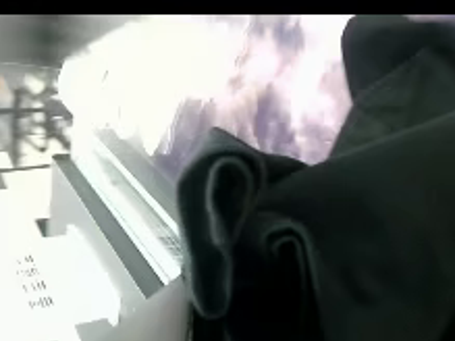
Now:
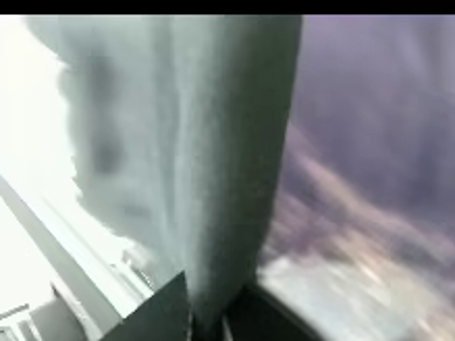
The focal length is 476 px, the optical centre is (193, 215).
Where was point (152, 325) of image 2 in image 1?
on the gripper
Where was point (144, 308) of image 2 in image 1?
on the gripper
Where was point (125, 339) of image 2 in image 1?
on the gripper
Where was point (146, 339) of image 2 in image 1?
on the gripper
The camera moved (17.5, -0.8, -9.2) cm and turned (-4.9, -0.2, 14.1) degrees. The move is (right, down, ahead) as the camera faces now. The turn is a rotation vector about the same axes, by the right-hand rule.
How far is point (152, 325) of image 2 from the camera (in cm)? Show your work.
Match in image 1: it moves with the camera, so can't triangulate
Depth: about 11.4 cm
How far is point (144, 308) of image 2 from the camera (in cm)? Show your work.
Match in image 1: it moves with the camera, so can't triangulate
Depth: about 12.6 cm
